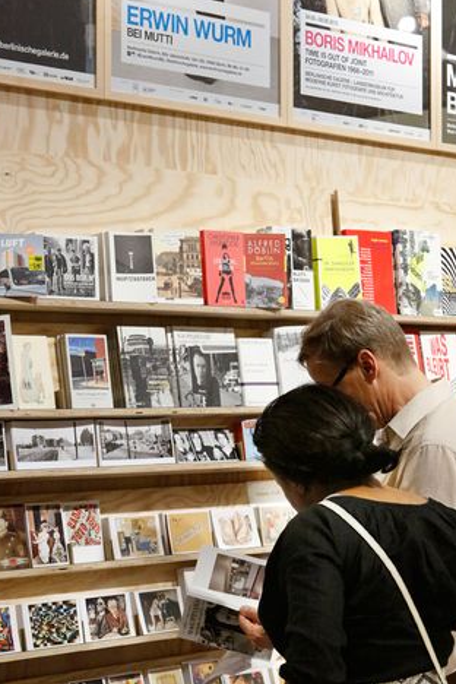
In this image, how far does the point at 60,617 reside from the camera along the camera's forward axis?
3478 mm

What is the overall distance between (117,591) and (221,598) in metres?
0.63

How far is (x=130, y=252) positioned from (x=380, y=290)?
3.21ft

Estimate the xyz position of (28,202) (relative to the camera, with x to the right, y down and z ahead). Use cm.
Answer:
(-59, -41, 368)

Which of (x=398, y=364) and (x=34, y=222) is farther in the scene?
(x=34, y=222)

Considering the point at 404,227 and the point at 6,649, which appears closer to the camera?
the point at 6,649

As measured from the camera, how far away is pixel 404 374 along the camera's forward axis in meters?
3.05

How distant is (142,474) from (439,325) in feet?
4.30

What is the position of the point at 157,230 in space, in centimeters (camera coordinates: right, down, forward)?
(-22, -35, 388)

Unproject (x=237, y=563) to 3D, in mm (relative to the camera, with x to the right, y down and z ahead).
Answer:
(25, 582, 3269)

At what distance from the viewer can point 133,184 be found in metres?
3.91

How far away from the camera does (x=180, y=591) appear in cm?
374

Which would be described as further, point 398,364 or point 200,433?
point 200,433

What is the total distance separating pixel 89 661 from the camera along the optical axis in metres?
3.65

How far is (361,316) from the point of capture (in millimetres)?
3028

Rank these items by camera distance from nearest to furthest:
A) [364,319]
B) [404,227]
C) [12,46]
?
[364,319] < [12,46] < [404,227]

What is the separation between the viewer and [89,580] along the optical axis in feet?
12.0

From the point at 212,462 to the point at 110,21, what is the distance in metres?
1.40

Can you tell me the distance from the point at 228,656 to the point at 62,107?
1.72 metres

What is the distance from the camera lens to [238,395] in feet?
12.7

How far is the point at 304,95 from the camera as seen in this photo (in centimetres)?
431

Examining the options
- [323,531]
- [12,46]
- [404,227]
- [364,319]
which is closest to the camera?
[323,531]

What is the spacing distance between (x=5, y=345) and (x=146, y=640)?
0.96 m
